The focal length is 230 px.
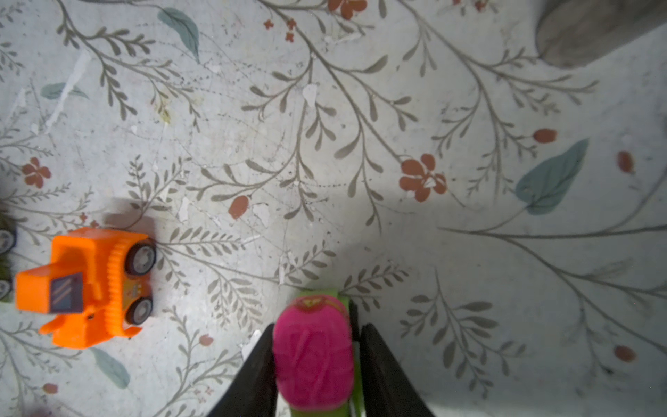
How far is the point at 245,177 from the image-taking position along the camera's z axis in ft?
0.341

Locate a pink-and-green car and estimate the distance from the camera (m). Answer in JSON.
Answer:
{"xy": [311, 353], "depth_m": 0.071}

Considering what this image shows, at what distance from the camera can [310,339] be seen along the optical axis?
0.071 metres

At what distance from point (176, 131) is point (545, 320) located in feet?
0.573

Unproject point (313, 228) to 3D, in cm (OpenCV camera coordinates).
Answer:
(-0.4, 1.0, 10.2)

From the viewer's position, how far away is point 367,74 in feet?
0.320

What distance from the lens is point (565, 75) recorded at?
0.299ft

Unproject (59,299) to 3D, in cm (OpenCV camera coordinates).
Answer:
(-9.0, 3.1, 8.1)

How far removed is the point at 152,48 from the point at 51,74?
5.2 centimetres

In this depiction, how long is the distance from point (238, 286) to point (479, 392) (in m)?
0.113

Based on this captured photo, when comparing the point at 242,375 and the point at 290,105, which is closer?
the point at 242,375

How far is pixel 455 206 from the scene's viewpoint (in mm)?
97

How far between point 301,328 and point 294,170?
2.29 inches

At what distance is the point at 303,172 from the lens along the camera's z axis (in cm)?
10.2

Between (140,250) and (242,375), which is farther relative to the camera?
(140,250)

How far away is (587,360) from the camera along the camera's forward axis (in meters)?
0.095

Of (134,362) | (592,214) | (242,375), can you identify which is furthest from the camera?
(134,362)

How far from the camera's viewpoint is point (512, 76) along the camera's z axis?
0.093 metres
